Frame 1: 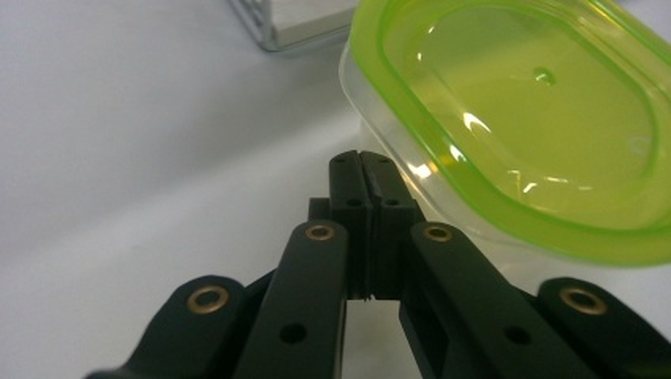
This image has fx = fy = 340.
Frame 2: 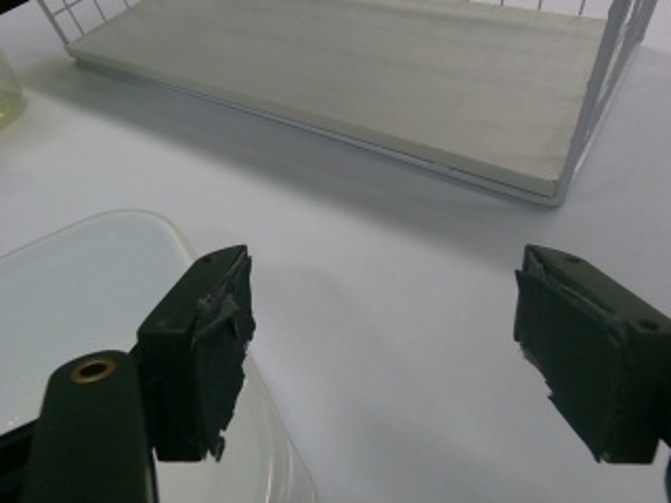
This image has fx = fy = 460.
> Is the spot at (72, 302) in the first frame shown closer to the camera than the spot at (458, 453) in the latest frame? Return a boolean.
true
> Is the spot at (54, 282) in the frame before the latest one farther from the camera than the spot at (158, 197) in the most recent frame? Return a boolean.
false
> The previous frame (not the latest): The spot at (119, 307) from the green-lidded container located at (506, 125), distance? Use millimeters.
177 millimetres
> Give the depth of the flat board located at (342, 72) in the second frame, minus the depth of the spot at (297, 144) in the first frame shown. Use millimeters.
137 millimetres
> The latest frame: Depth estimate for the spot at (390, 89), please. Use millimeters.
263 millimetres
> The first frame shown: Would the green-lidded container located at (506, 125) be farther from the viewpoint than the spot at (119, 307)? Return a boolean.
true
